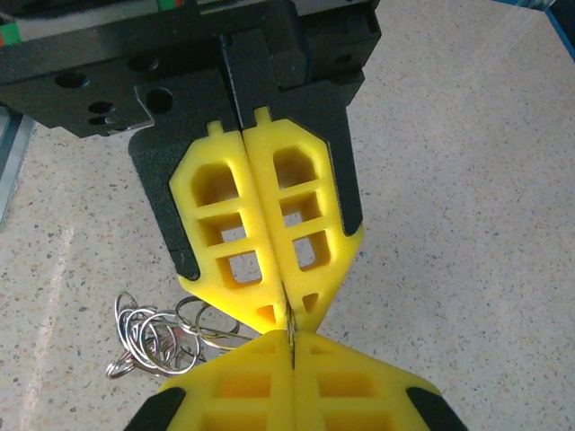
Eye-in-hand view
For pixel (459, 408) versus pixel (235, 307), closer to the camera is pixel (235, 307).
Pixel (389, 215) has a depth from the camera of 34 cm.
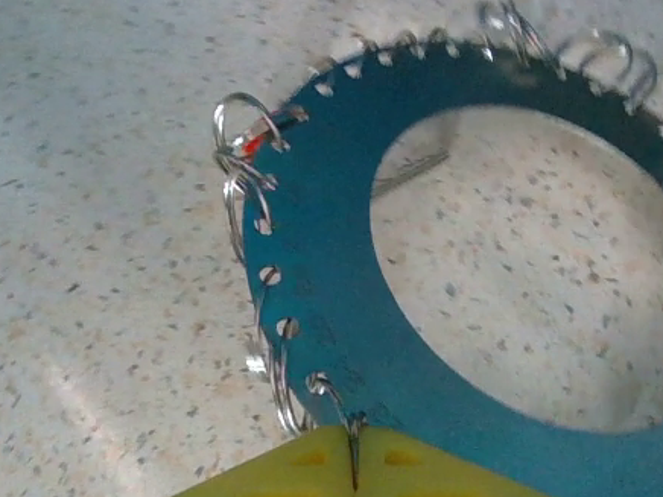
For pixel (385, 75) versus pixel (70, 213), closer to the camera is pixel (385, 75).
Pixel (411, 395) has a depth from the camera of 11 cm.
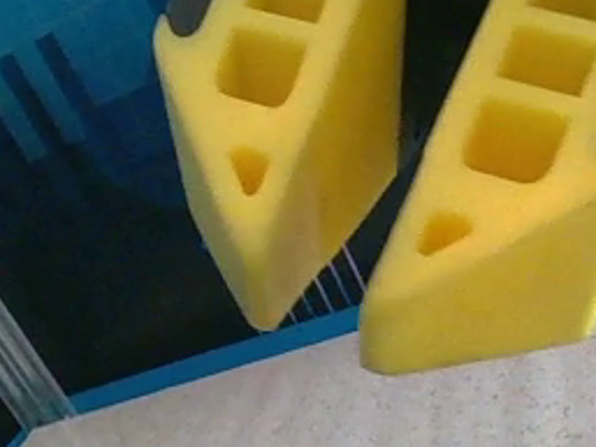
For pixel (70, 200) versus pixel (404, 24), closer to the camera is pixel (404, 24).
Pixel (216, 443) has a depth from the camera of 65 cm.
